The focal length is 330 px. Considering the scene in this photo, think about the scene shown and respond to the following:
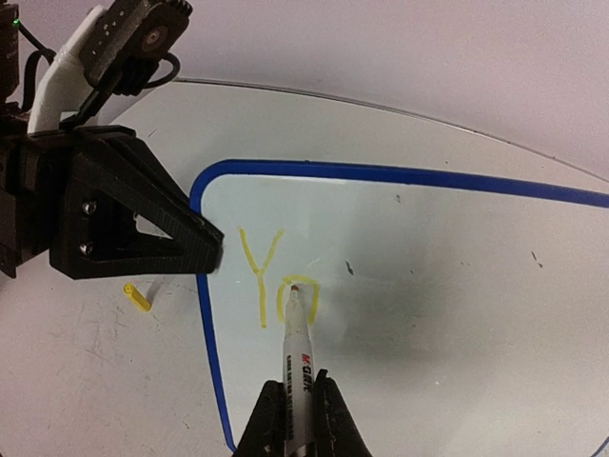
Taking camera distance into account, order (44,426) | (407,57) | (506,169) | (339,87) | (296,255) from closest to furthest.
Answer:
(296,255) < (44,426) < (506,169) < (407,57) < (339,87)

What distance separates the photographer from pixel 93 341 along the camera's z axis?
0.290m

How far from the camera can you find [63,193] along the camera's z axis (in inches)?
4.75

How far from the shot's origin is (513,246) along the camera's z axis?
115 millimetres

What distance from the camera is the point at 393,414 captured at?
0.153 metres

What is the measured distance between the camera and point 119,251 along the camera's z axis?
0.144 m

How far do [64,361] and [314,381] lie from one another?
1.089 feet

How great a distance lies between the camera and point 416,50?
452 mm

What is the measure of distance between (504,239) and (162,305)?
1.015ft

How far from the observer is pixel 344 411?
77 millimetres

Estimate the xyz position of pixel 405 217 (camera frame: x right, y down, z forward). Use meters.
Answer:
(0.042, -0.004, 0.124)

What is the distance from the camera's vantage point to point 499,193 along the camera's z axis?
0.111 meters

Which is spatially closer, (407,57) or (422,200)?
(422,200)

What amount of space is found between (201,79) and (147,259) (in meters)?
0.712

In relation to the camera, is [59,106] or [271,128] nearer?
[59,106]

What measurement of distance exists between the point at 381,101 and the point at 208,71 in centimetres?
41.3

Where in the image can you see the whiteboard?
(438, 287)

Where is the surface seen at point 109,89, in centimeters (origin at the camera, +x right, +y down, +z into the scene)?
(-8.4, -6.2, 12.2)
